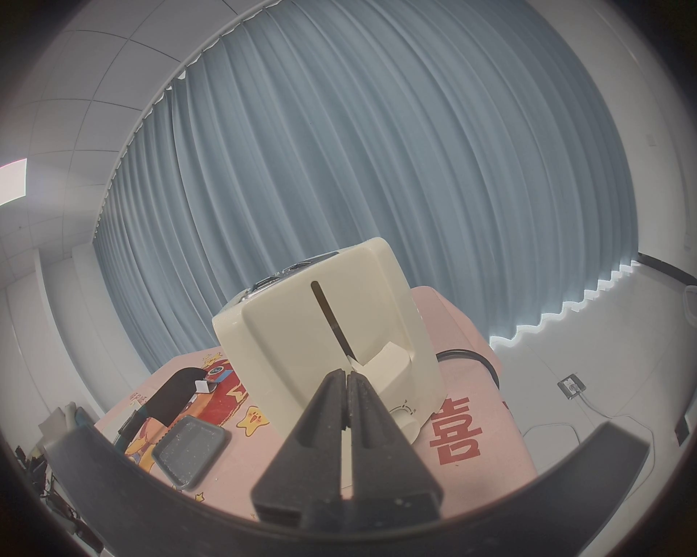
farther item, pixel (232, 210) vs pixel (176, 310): pixel (176, 310)
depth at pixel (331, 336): 99 millimetres
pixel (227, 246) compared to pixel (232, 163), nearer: pixel (232, 163)
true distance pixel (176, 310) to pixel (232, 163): 1395 millimetres
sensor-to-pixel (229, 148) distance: 843 millimetres
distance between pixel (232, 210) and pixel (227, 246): 228 millimetres
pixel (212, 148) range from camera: 864 millimetres
